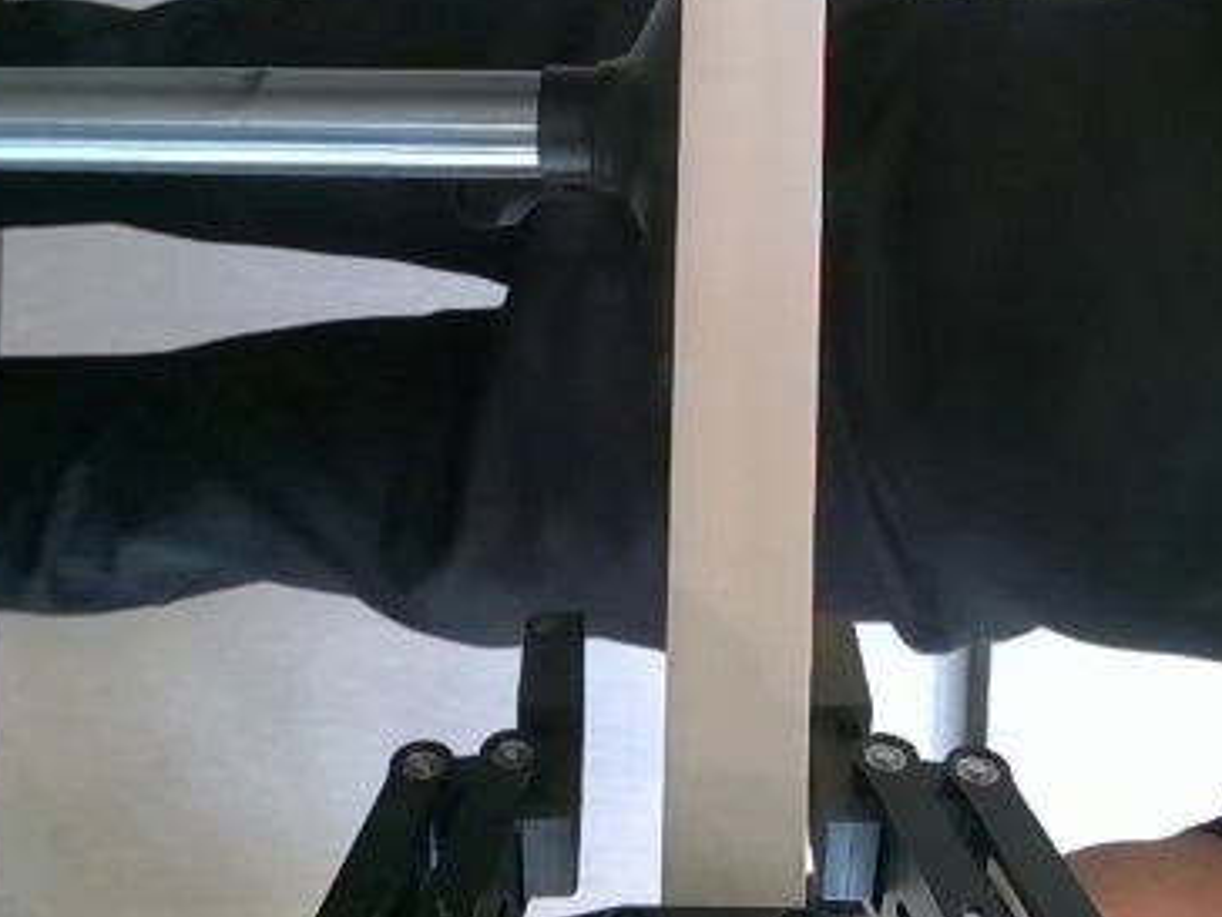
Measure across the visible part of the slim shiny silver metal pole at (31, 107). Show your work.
Physical span ≈ 2.7 cm
Edge pixels: (31, 170), (32, 73)
Span in the image = √((32 - 31)² + (170 - 73)²) = 97 px
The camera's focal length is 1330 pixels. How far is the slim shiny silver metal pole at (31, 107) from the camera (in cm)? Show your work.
Distance from the camera = focal length · physical span / span in the image = 1330 · 2.7 / 97 = 37.0 cm
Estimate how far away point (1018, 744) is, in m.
1.158
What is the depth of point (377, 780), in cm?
125.2
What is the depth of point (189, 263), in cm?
127.6
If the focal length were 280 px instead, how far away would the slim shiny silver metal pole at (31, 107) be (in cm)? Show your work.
Distance from the camera = focal length · physical span / span in the image = 280 · 2.7 / 97 = 7.8 cm
